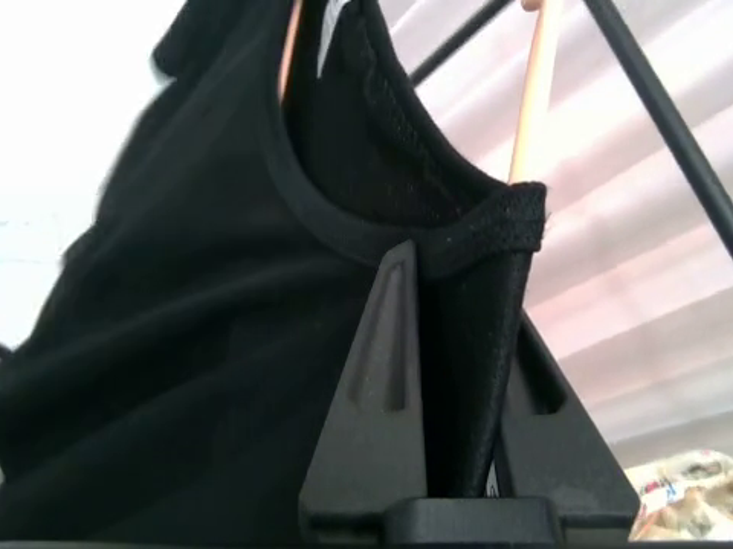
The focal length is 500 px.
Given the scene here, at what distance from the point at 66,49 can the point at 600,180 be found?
142.9cm

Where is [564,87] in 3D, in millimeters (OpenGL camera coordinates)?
(452, 427, -1089)

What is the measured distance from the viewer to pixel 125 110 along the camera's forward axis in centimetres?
141.5

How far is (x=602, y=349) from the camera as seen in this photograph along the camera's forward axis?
1046mm

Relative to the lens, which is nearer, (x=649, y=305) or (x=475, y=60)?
(x=649, y=305)

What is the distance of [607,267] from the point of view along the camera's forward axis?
103.6 cm

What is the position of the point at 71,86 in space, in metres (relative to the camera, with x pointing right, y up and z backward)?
(-0.781, 0.501, -1.338)

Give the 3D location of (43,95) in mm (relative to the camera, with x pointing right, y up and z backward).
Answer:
(-813, 454, -1278)

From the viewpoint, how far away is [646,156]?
0.97 meters

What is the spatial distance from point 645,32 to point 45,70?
1441mm

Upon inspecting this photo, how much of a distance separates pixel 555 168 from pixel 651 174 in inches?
8.26

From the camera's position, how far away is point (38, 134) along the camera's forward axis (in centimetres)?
123.0

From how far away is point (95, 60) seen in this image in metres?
1.42

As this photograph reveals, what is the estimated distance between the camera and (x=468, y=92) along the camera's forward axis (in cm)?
128.1

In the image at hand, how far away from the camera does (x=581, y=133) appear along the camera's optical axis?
107.4 cm

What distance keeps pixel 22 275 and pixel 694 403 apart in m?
1.41

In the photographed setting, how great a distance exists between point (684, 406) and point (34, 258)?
1400mm

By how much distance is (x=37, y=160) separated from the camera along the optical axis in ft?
3.94

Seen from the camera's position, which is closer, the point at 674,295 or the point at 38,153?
the point at 674,295

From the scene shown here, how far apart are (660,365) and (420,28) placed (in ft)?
3.52
